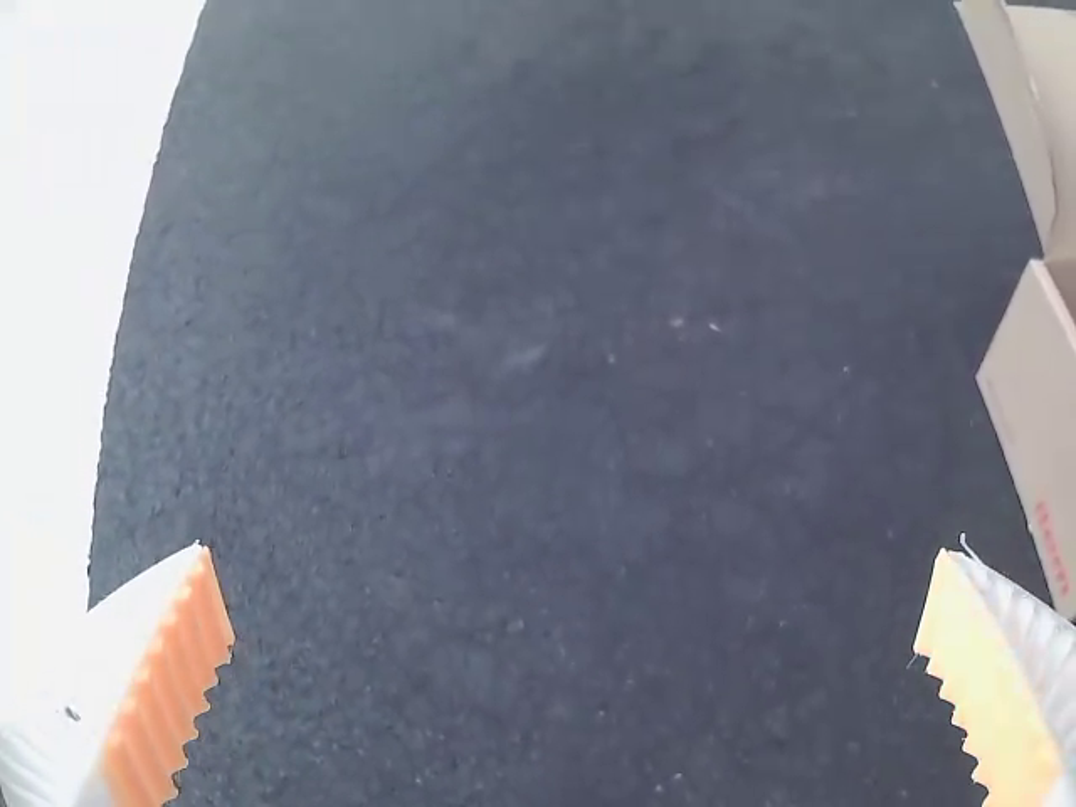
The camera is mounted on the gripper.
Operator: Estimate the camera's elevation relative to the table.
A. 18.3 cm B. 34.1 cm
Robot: B
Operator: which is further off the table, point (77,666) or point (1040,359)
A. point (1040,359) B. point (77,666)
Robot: B
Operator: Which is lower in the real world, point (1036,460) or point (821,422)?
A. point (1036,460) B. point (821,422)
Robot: B
